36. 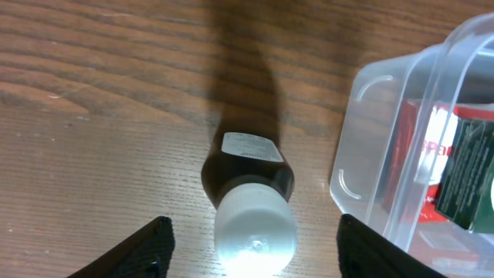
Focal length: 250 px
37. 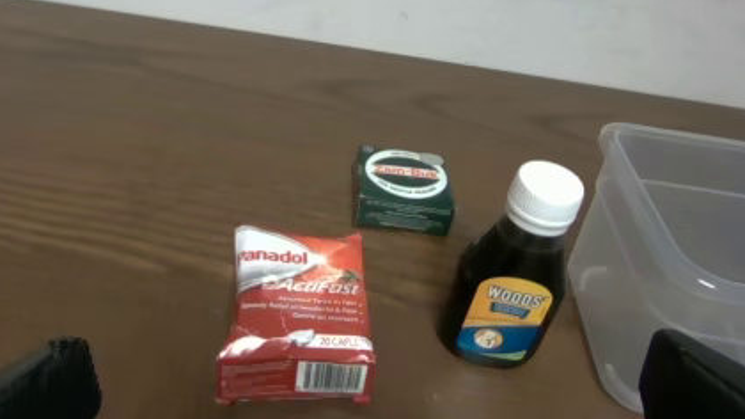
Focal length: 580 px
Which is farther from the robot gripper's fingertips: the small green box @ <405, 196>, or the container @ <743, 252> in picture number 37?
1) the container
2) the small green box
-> 1)
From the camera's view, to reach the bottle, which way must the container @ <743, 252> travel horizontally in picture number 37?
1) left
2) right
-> 1)
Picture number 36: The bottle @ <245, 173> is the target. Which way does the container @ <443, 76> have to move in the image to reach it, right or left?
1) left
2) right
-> 1)
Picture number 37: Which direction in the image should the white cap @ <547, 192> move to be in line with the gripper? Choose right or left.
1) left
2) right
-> 1)
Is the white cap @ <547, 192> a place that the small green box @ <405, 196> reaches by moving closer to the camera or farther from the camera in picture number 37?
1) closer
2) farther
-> 1)
